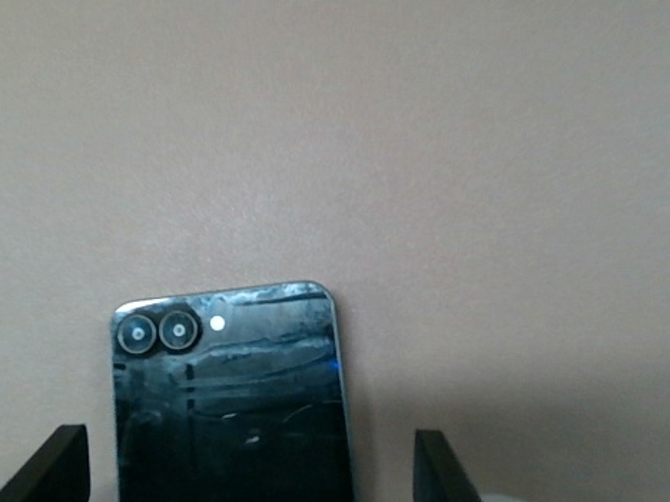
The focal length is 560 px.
**distance from camera to the surface at [404, 95]?**
19 centimeters

**distance from camera to the surface at [268, 86]?**
19 centimeters

**distance from camera to the squarish phone located at [232, 432]?**
16 centimeters

**distance from camera to the surface at [299, 169]?**
19 centimeters

